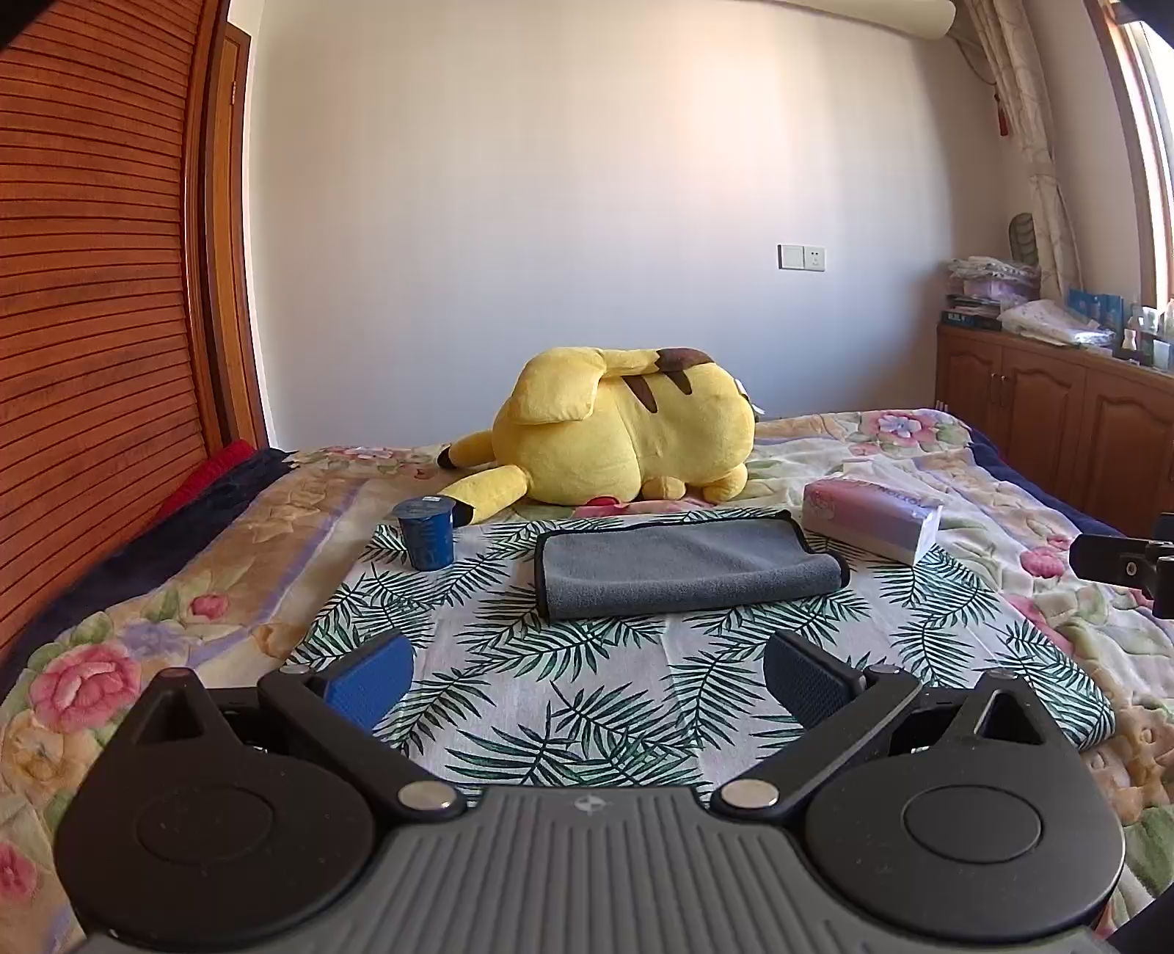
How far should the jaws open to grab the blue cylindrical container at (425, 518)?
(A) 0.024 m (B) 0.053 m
B
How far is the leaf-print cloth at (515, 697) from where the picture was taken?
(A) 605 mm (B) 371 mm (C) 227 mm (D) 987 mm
B
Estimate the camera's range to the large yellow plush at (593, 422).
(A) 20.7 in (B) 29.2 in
B
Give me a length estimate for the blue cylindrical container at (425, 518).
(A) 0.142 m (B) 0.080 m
B
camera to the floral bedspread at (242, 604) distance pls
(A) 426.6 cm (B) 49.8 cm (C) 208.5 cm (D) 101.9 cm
B
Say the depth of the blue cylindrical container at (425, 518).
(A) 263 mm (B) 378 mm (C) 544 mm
C
